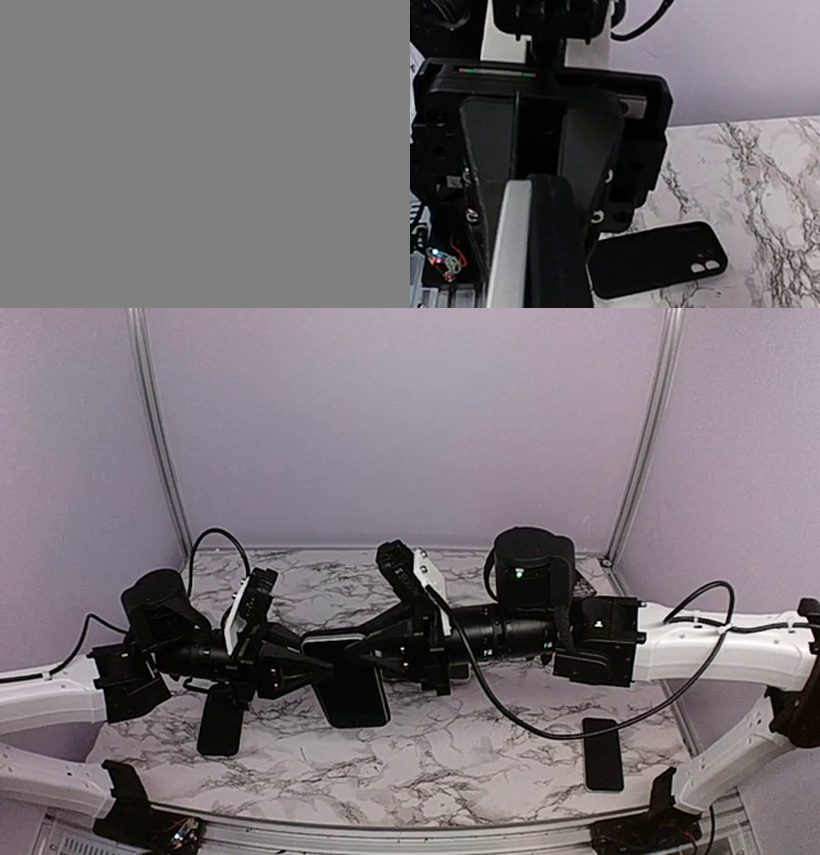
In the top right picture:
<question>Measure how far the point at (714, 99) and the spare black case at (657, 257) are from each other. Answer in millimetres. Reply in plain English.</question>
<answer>Approximately 340 mm.</answer>
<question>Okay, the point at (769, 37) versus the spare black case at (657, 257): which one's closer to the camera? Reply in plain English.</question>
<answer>I'd say the spare black case at (657, 257).</answer>
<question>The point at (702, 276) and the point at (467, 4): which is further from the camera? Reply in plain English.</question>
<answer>The farther one is the point at (702, 276).</answer>
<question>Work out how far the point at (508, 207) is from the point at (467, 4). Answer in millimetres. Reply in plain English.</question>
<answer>About 188 mm apart.</answer>
